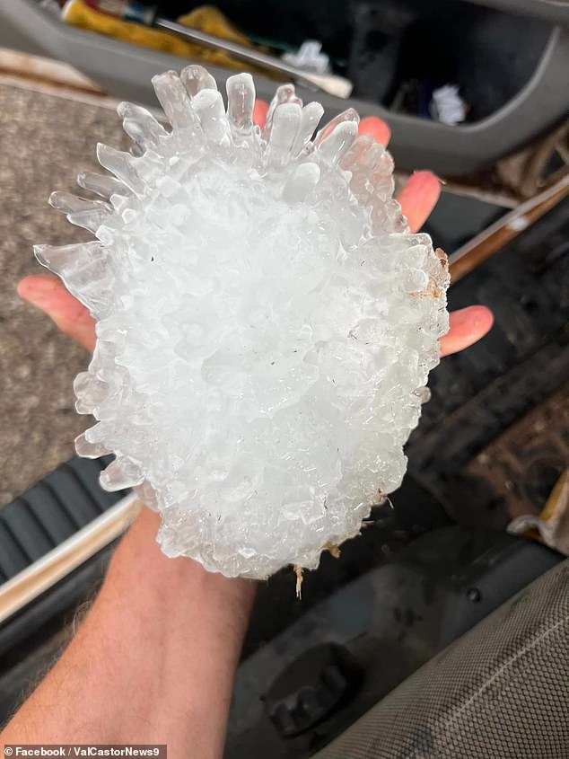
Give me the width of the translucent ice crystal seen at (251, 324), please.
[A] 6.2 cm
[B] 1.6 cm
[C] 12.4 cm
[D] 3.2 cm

[C] 12.4 cm

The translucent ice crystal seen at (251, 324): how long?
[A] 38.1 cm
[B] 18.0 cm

[B] 18.0 cm

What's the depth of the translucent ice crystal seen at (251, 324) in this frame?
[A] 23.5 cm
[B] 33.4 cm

[B] 33.4 cm

